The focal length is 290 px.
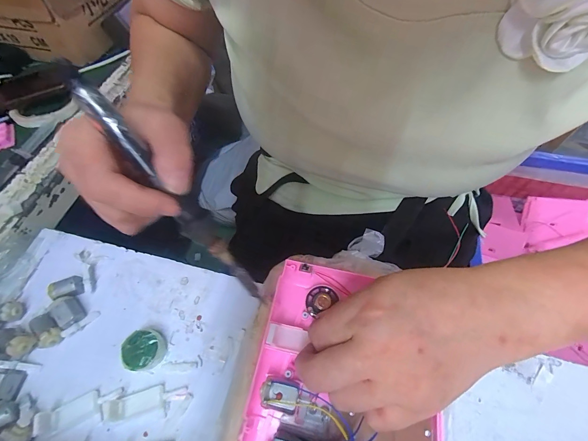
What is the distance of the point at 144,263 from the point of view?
0.988ft

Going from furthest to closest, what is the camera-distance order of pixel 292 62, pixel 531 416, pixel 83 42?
pixel 83 42
pixel 531 416
pixel 292 62

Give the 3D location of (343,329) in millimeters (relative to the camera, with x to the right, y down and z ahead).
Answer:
(30, 66, 174)

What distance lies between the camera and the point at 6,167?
357 mm

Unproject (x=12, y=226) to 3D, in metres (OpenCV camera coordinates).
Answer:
(-0.310, 0.007, 0.314)

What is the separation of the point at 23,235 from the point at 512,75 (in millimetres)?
474

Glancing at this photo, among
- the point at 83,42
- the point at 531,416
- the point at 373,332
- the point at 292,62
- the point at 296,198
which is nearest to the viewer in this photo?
the point at 373,332

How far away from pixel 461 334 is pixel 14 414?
0.333 m

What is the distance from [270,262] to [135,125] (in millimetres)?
272

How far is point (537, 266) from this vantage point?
0.176 m

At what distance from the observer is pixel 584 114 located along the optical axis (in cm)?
17.5

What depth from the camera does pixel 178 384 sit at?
9.60 inches

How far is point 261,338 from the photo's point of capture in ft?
0.725

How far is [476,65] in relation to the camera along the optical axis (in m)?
0.170

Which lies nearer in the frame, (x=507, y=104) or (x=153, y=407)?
(x=507, y=104)

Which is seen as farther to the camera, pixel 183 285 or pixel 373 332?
pixel 183 285

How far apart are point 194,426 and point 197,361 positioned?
0.047 meters

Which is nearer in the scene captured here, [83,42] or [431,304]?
[431,304]

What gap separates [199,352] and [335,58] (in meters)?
0.262

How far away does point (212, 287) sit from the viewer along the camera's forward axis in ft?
0.936

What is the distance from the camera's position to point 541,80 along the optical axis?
0.164m

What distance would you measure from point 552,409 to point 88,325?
1.343 feet

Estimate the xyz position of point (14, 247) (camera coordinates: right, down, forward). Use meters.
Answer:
(-0.295, 0.029, 0.302)
